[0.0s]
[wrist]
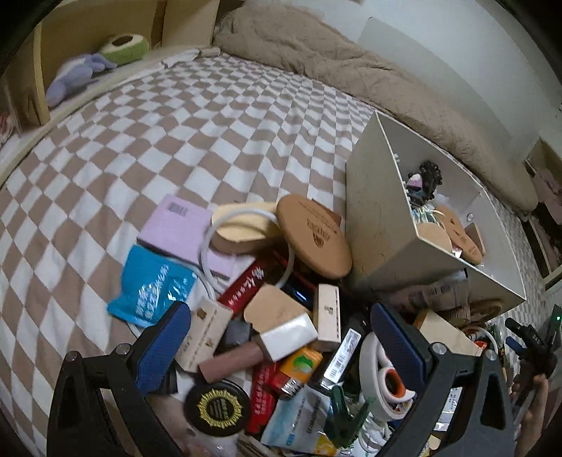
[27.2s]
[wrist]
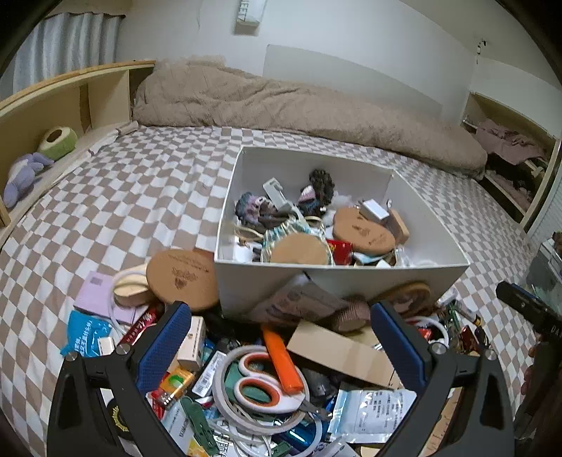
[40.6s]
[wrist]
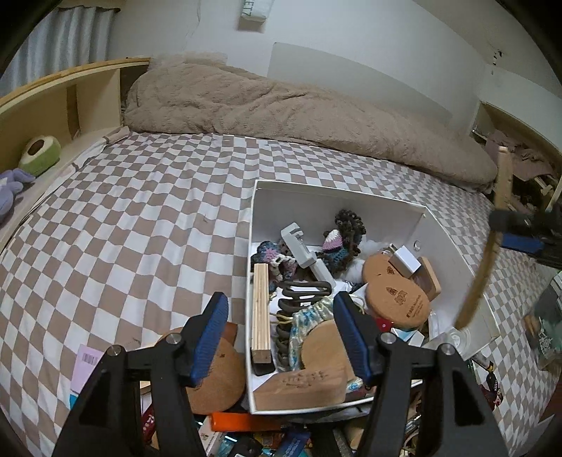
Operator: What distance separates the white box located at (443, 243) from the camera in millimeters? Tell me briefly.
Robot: Around 280 millimeters.
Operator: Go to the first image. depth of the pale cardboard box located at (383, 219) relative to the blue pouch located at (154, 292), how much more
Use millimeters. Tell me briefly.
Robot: The pale cardboard box located at (383, 219) is 33 millimeters farther back.
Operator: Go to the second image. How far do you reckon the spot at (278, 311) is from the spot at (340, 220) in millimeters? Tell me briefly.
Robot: About 216 millimeters.
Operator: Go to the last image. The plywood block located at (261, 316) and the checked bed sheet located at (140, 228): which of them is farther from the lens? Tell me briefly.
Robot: The checked bed sheet is farther.
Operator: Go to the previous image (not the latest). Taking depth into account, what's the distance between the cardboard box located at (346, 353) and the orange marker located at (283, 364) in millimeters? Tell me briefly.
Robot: 61 millimeters
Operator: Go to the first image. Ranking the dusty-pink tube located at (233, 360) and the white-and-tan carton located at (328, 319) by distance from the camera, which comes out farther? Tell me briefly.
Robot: It would be the white-and-tan carton.
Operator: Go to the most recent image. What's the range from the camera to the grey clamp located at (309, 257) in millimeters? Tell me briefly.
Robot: Estimated at 285 millimeters.
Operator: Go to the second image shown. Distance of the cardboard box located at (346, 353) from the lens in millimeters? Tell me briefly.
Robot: About 176 millimeters.
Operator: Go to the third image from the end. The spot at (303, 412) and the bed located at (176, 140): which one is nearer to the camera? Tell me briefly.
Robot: That would be the spot at (303, 412).
